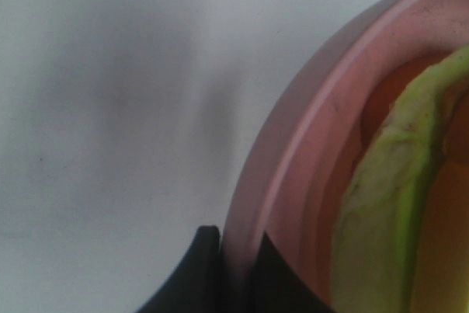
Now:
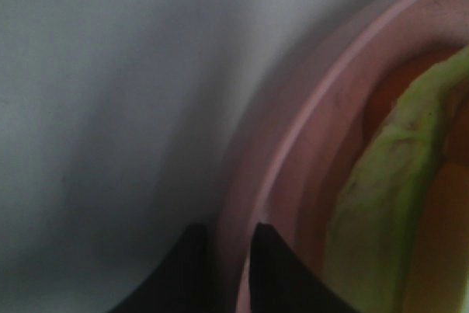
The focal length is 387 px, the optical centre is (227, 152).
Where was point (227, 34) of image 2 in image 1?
[132, 91]
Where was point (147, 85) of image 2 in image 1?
[86, 117]
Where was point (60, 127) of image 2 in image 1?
[39, 136]
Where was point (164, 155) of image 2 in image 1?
[95, 154]
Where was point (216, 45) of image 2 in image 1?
[126, 97]
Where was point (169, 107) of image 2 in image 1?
[99, 128]
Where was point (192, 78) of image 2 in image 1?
[112, 113]
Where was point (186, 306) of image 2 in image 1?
on the gripper
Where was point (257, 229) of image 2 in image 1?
on the gripper
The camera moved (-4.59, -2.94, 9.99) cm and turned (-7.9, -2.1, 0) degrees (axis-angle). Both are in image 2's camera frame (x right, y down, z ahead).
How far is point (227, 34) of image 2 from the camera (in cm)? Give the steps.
Match in image 1: (132, 91)
Lens distortion: small
With the camera's turn undone = (132, 91) rotated by (7.9, 2.1, 0) degrees = (144, 35)
Parallax in x = 144 − 227 = -83 px
Pixels from centre = 144 − 227 = -83 px
Depth = (focal length × move right − pixels from centre × move ahead) / parallax = (387 × (-4.59) − (-83) × 9.99) / (-83) = (-1776.33 − (-829.17)) / (-83) = -947.16 / (-83) = 11.4 cm
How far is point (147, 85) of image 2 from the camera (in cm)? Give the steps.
Match in image 1: (86, 117)
Lens distortion: small
With the camera's turn undone = (86, 117) rotated by (7.9, 2.1, 0) degrees = (99, 63)
Parallax in x = 99 − 147 = -48 px
Pixels from centre = 99 − 227 = -128 px
Depth = (focal length × move right − pixels from centre × move ahead) / parallax = (387 × (-4.59) − (-128) × 9.99) / (-48) = (-1776.33 − (-1278.72)) / (-48) = -497.61 / (-48) = 10.4 cm
